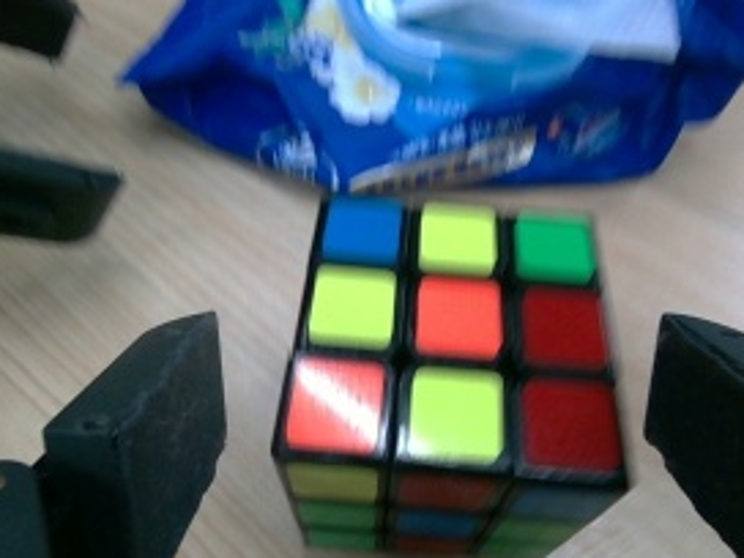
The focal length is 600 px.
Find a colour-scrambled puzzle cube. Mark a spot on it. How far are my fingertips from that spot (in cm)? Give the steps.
Where the fingertips would meet: at (433, 346), depth ≈ 11.2 cm
Colour-scrambled puzzle cube: at (452, 354), depth ≈ 9.3 cm
Forward = object depth - fingertip depth = 9.3 - 11.2 = -1.9 cm
Right of the fingertips ≈ 0.1 cm
Down from the fingertips ≈ 0.0 cm
Distance = √(forward² + right² + down²) = √((-1.9)² + 0.1² + 0.0²) = 1.9 cm
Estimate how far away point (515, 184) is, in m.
0.187
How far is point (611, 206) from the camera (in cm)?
18.4
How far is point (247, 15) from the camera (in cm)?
19.1
